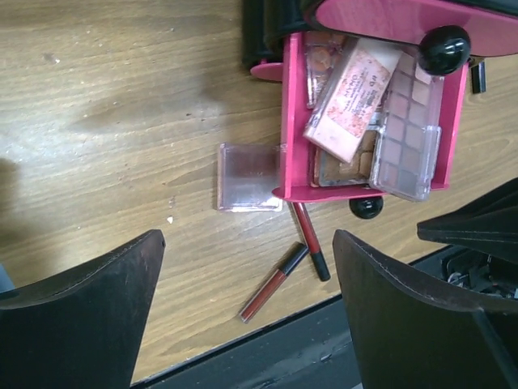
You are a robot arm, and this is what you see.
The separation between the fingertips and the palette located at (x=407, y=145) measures 19.1 cm.
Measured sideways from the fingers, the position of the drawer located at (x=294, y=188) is 3.4 cm to the right.
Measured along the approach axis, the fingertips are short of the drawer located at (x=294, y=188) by 9.7 cm.
